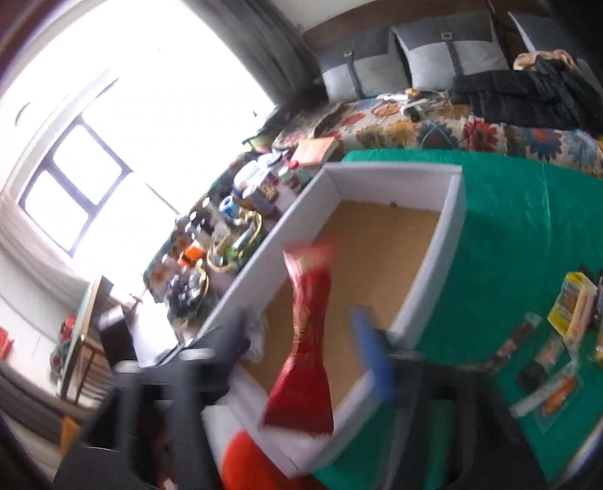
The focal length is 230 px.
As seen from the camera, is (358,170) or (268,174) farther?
(268,174)

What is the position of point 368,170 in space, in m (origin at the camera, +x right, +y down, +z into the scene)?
(0.138, -0.154, 0.424)

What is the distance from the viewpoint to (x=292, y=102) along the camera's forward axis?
137.8cm

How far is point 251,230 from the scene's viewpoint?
74.2 centimetres

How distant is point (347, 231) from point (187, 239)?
1030 mm

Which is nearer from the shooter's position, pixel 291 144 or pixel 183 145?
pixel 291 144

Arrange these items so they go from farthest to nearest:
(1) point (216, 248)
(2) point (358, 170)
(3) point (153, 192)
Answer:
(3) point (153, 192)
(1) point (216, 248)
(2) point (358, 170)

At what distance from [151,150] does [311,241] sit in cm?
281.5

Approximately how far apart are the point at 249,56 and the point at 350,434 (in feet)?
6.403

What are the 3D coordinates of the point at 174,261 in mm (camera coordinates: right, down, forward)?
(-524, 50, 891)

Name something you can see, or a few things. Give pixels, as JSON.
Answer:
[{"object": "green bench", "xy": [528, 234]}, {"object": "red snack packet", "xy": [307, 339]}]

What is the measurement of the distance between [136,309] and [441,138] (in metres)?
3.467

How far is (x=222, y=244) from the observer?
0.783 m

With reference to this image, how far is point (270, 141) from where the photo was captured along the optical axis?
1.439m

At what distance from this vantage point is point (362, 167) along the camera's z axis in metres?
0.428

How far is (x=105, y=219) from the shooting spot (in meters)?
2.218

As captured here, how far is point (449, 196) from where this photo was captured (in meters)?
0.276

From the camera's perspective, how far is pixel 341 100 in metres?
1.220
